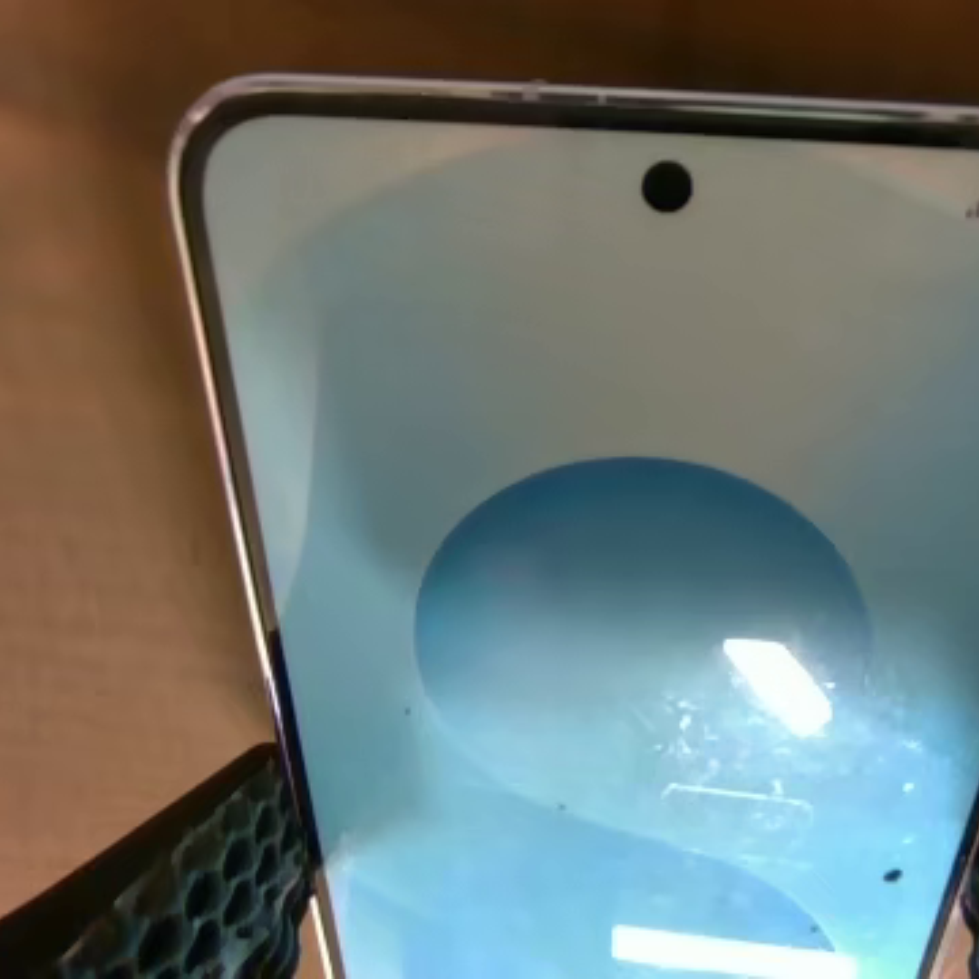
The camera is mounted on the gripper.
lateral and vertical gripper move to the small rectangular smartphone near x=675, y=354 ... right: 0.005 meters, up: 0.052 meters
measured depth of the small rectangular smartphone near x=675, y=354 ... 0.067 meters
